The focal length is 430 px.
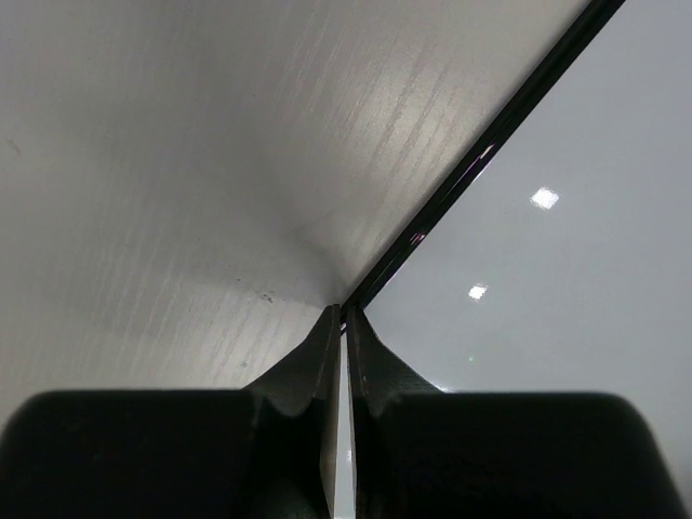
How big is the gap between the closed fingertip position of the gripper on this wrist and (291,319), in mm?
20

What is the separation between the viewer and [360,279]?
14.9cm

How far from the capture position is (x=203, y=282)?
142 millimetres

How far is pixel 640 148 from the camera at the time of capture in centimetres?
13.5

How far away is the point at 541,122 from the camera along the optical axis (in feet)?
0.415

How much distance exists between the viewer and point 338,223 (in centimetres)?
13.6

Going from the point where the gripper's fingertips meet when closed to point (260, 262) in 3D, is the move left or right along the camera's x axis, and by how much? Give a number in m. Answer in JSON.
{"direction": "left", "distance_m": 0.028}

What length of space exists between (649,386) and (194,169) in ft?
0.719

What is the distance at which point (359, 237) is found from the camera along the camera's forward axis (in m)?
0.140

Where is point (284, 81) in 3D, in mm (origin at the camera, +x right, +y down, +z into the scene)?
(-17, -49, 112)

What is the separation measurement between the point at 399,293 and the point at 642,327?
0.111 metres

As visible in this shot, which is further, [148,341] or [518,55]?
[148,341]

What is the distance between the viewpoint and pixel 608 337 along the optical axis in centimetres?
18.1

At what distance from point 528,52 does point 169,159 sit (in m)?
0.104

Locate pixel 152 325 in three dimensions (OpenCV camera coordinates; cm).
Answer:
(-6.9, 2.1, 14.9)

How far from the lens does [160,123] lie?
114mm

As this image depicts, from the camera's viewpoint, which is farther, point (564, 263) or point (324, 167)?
point (564, 263)

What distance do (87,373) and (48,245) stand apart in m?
0.054

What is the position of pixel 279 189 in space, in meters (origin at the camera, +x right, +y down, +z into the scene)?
(-0.021, -0.023, 0.128)

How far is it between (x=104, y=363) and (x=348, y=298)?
0.094m

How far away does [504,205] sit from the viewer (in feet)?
0.460

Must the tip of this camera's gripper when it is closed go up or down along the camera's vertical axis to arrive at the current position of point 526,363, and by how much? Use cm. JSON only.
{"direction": "down", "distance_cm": 2.5}

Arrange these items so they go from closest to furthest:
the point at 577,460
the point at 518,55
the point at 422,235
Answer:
the point at 577,460
the point at 518,55
the point at 422,235

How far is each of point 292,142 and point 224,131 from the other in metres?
0.019

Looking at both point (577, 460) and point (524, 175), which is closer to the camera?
point (577, 460)

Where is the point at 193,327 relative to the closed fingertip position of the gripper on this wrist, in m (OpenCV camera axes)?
(-0.054, 0.005, 0.002)

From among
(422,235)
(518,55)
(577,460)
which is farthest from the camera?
(422,235)
